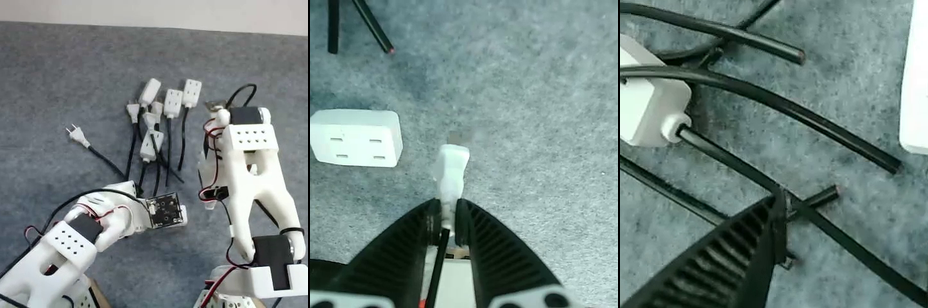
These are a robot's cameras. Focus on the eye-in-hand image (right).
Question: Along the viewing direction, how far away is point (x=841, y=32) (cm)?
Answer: The depth is 15.2 centimetres.

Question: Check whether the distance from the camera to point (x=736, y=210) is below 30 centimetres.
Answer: yes

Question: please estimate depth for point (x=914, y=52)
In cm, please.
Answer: Around 12.0 centimetres.

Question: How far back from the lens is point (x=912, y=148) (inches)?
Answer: 4.8 inches from the camera.

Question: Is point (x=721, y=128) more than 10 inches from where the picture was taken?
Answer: no

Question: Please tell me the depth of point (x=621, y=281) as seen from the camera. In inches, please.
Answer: 8.1 inches.

